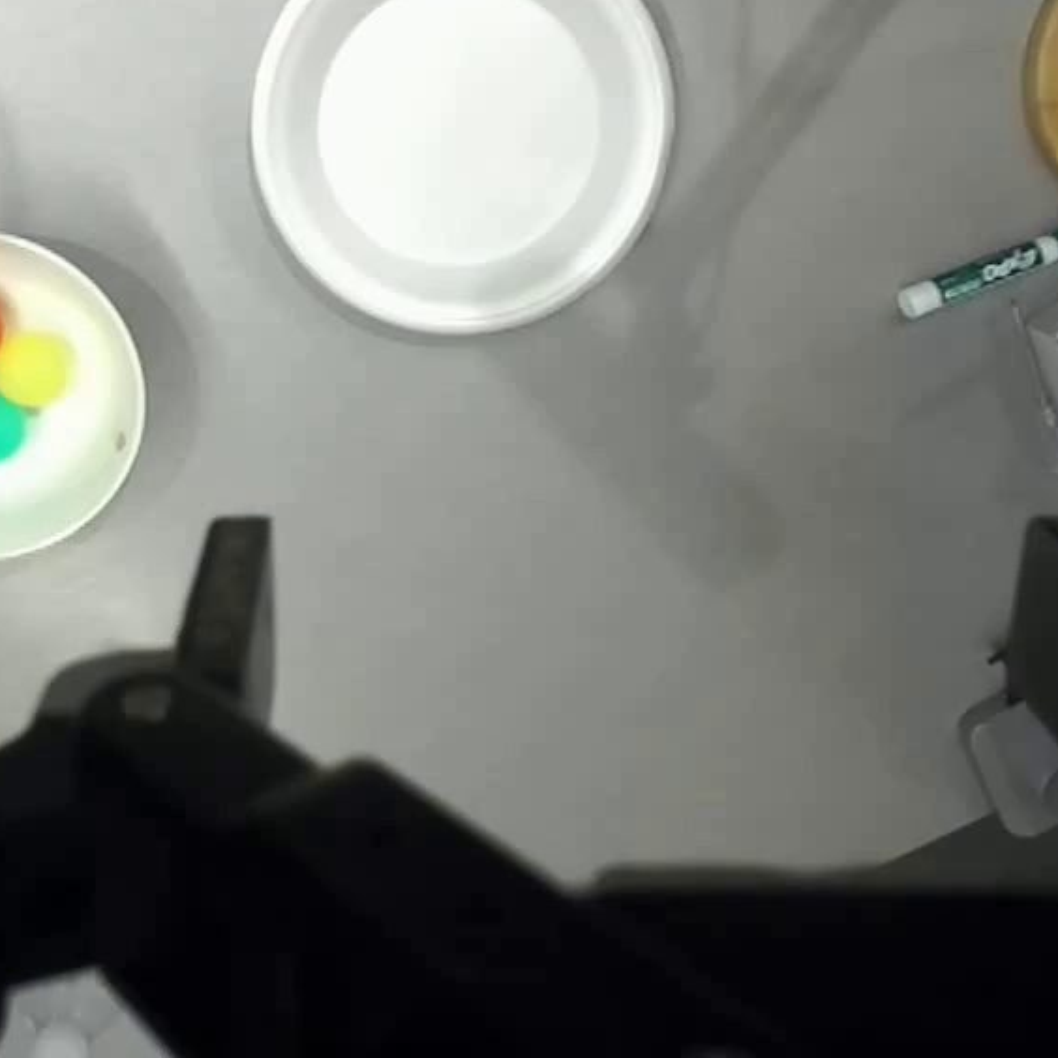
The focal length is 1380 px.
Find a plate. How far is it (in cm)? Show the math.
Position in the image: (462, 107)
Opposite edges: (252, 120), (670, 120)
Apparent size = 670 - 252 = 418 px
True size ≈ 22.0 cm
Distance from the camera = focal length · true size / apparent size = 1380 · 22.0 / 418 = 72.6 cm
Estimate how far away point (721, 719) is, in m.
0.88
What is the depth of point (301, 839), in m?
0.09
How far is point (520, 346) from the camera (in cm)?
78.8
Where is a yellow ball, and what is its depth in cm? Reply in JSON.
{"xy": [36, 357], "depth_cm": 72.2}
